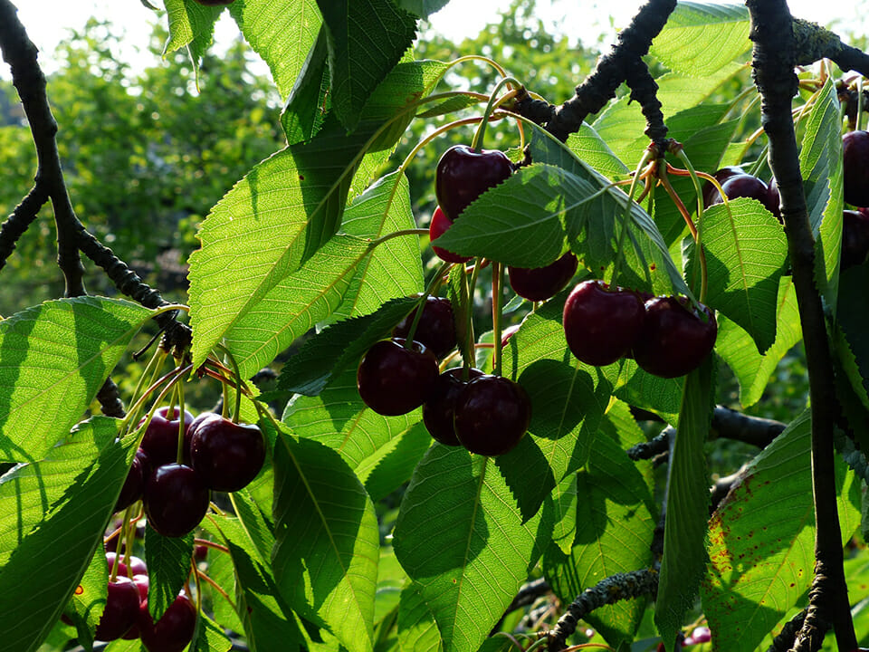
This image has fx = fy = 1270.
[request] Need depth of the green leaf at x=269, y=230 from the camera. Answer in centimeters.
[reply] About 35.5cm.
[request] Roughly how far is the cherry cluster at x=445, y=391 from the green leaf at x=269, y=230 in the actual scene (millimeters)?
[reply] About 68mm.
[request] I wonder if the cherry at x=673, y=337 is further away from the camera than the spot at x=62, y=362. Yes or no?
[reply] No.
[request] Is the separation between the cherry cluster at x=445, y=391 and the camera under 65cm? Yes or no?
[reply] Yes.
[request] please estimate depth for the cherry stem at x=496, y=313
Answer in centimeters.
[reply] About 36.7cm.
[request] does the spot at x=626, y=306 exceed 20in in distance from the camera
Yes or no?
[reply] No.
